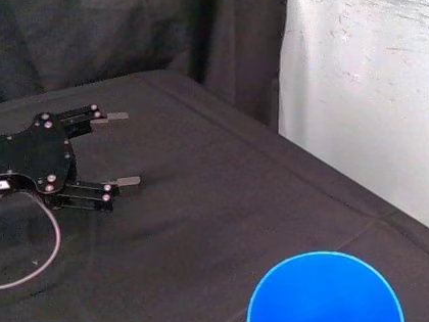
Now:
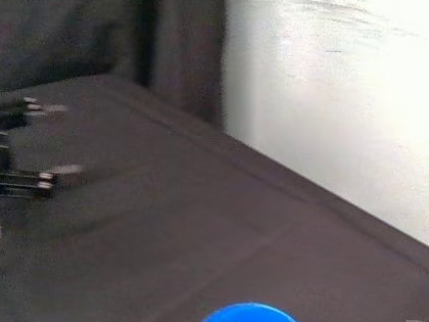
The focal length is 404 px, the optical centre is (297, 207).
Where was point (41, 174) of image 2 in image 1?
[102, 186]
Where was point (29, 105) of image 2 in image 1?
[94, 113]
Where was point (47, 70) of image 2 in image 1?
[108, 67]
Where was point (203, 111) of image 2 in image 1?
[257, 108]
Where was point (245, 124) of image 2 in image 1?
[298, 120]
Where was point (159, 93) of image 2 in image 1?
[216, 91]
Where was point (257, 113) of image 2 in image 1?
[311, 110]
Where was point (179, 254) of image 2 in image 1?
[234, 267]
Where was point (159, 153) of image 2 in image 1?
[215, 156]
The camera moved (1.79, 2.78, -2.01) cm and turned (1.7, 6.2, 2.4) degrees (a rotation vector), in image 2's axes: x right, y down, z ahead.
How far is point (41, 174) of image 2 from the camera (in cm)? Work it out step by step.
Same point in image 1: (102, 186)
Lens distortion: small
Corrected for the turn = (102, 186) rotated by (-1.7, -6.2, -2.4) degrees = (45, 207)
Parallax in y = 207 - 174 = 33 px
Pixels from centre = 207 - 207 = 0 px
Depth = (focal length * move down - pixels from centre * move ahead) / parallax = (404 * 2.78 - 0 * (-2.01)) / 33 = (1123.12 - 0) / 33 = 1123.12 / 33 = 34.0 cm
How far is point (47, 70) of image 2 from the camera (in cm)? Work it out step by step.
Same point in image 1: (108, 67)
Lens distortion: small
Corrected for the turn = (108, 67) rotated by (-1.7, -6.2, -2.4) degrees = (48, 82)
Parallax in y = 82 - 70 = 12 px
Pixels from centre = 82 - 207 = -125 px
Depth = (focal length * move down - pixels from centre * move ahead) / parallax = (404 * 2.78 - (-125) * (-2.01)) / 12 = (1123.12 - 251.25) / 12 = 871.87 / 12 = 72.7 cm
